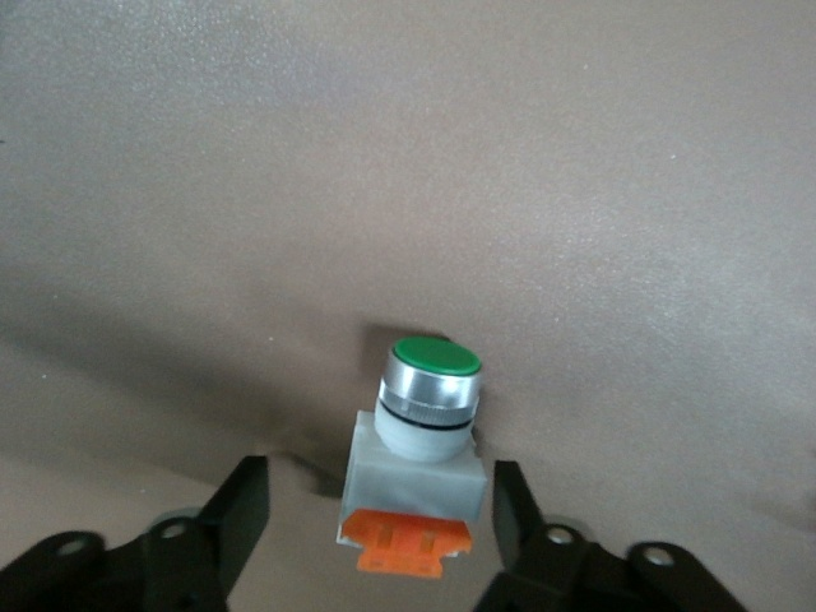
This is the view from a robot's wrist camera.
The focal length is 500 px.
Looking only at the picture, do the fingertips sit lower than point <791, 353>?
yes

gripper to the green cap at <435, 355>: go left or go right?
right

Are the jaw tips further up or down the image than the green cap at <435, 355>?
down

